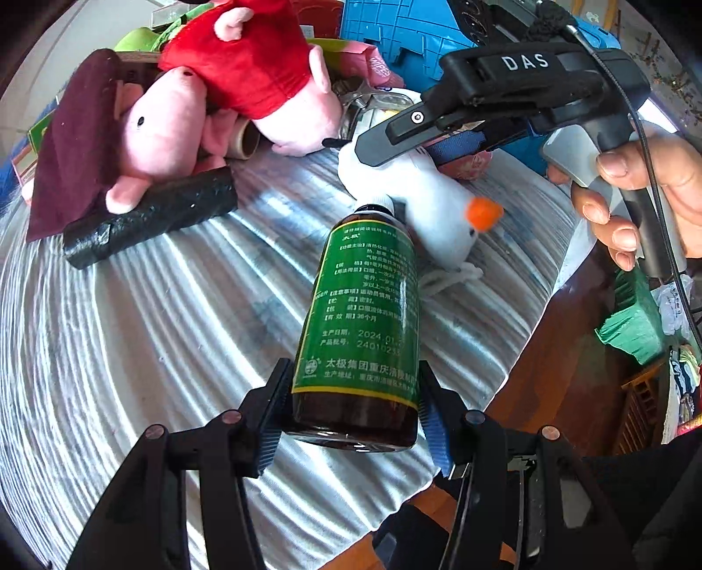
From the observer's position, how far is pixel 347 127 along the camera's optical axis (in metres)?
0.208

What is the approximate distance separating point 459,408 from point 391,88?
1.031 feet

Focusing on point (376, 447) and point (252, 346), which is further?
point (252, 346)

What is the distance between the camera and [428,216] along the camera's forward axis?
14.1 centimetres

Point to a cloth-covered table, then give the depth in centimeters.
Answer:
(145, 333), 12.3 centimeters

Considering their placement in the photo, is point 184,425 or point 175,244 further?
point 175,244

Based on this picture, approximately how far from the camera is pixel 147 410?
10.2 centimetres

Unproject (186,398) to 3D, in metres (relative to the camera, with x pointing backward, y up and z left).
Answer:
(-0.111, -0.051, 0.083)

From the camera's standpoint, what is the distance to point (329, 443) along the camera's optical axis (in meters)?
0.093

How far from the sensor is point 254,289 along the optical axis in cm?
15.0

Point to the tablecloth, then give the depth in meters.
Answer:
(132, 351), 0.115 meters

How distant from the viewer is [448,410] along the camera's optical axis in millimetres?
82

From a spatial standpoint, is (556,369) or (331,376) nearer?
(331,376)

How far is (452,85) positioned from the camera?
6.2 cm

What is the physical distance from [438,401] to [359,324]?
4.0 cm

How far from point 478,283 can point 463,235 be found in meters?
0.055

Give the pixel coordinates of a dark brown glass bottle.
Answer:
(356,333)

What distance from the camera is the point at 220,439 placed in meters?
0.065

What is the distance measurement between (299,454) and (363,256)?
0.312 feet

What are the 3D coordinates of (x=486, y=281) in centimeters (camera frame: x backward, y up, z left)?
(-18.4, 1.2, -10.3)
